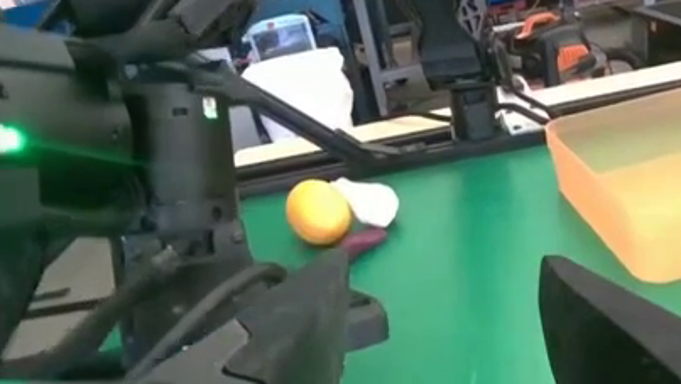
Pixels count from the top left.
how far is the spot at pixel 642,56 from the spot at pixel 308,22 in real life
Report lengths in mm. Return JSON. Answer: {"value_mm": 1693}
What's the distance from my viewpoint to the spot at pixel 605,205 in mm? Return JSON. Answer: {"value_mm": 397}
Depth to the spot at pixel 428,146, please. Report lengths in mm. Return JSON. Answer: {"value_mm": 656}
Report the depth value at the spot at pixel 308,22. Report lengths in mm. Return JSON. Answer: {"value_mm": 2989}
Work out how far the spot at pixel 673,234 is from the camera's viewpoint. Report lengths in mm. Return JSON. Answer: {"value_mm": 345}
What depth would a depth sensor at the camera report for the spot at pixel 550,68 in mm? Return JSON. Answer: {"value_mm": 2348}
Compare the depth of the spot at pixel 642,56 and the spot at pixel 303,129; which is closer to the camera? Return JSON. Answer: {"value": "spot at pixel 303,129"}
